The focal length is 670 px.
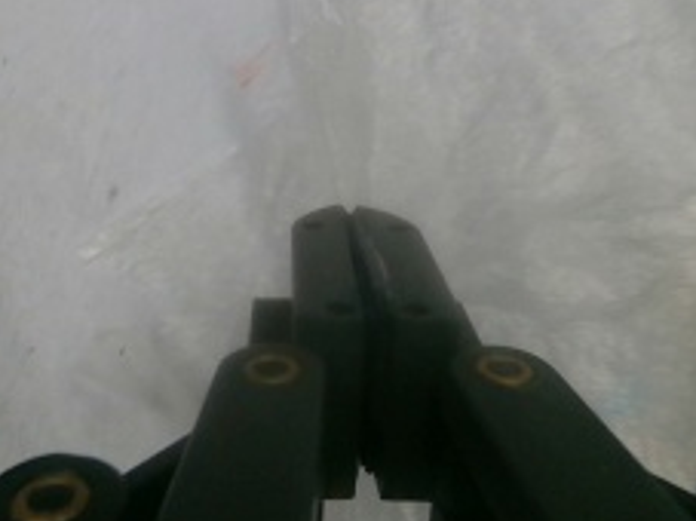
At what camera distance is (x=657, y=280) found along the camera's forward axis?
0.390 ft

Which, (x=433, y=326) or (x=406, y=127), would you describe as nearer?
(x=433, y=326)

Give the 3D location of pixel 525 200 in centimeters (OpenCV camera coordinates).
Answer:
(3.2, -1.1, 12.3)

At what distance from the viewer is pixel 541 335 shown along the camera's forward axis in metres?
0.112

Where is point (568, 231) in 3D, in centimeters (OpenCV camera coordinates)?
(3.9, -0.5, 12.1)

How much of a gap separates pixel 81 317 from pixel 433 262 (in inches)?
2.57

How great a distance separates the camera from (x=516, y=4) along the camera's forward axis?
152 mm

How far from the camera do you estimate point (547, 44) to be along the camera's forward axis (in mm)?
142

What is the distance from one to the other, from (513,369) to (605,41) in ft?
0.324

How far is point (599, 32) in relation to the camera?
5.79 inches

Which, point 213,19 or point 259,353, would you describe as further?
point 213,19

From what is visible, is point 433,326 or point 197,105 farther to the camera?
point 197,105

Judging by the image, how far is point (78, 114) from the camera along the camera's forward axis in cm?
13.1

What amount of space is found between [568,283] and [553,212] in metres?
0.014

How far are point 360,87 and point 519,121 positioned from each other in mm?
32

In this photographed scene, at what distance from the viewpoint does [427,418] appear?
79 millimetres

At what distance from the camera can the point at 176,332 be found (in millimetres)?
119
